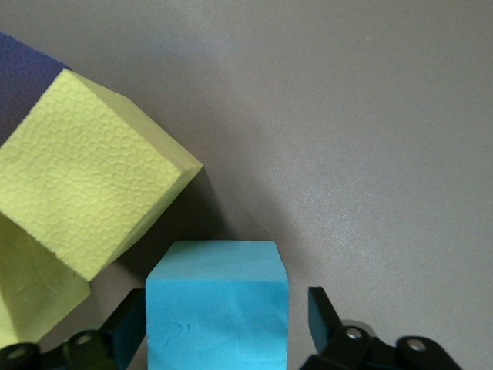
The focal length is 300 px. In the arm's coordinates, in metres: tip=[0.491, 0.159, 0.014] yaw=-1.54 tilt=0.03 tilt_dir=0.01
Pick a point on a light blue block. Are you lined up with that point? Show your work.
Light blue block: pixel (216, 294)
Going straight down, the gripper lands at: (228, 294)
Gap right in the picture ≈ -0.002 m
Gap up in the picture ≈ 0.019 m
Picture right, in the arm's axes = (cos(yaw), sin(yaw)) = (cos(-1.54), sin(-1.54)) = (0.031, -1.000)
Picture up, in the arm's axes = (-sin(yaw), cos(yaw)) = (1.000, 0.031)
Move = gap right * picture right + gap up * picture up = -0.002 * (0.031, -1.000) + 0.019 * (1.000, 0.031) = (0.019, 0.003) m
Target = tip + move = (0.491, 0.159) + (0.019, 0.003) = (0.510, 0.162) m
Length of the move = sqrt(0.019^2 + 0.003^2) = 0.019 m
Lined up (within 0.02 m)? 0.019 < 0.02, so yes
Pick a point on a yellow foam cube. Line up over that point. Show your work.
Yellow foam cube: pixel (91, 171)
Going straight down, the gripper lands at: (228, 294)
Gap right in the picture ≈ -0.050 m
Gap up in the picture ≈ 0.071 m
Picture right, in the arm's axes = (cos(yaw), sin(yaw)) = (cos(-1.54), sin(-1.54)) = (0.031, -1.000)
Picture up, in the arm's axes = (-sin(yaw), cos(yaw)) = (1.000, 0.031)
Move = gap right * picture right + gap up * picture up = -0.050 * (0.031, -1.000) + 0.071 * (1.000, 0.031) = (0.069, 0.052) m
Target = tip + move = (0.491, 0.159) + (0.069, 0.052) = (0.560, 0.211) m
Length of the move = sqrt(0.069^2 + 0.052^2) = 0.086 m
Lined up before moving (within 0.02 m)? 0.086 >= 0.02, so no
